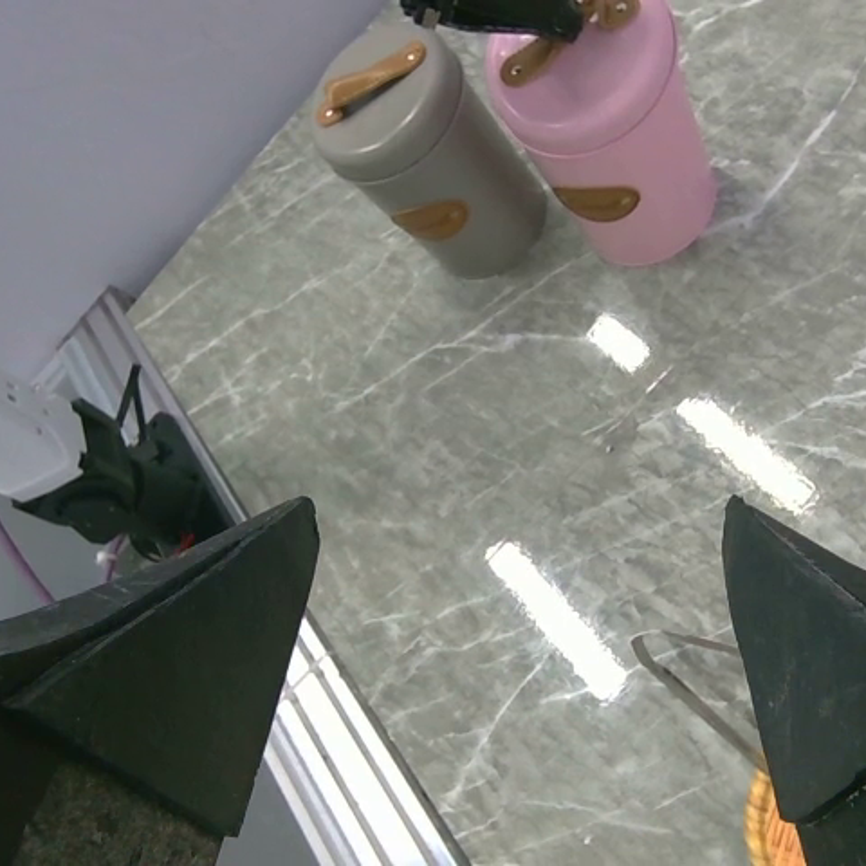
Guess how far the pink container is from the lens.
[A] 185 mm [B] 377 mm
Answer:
B
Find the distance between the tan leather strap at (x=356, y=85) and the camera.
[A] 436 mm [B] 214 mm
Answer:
A
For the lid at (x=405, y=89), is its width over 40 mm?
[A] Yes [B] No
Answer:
A
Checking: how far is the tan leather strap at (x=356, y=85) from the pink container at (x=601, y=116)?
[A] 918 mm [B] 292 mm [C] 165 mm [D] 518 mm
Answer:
C
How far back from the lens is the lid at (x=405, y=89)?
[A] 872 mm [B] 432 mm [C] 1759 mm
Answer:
B
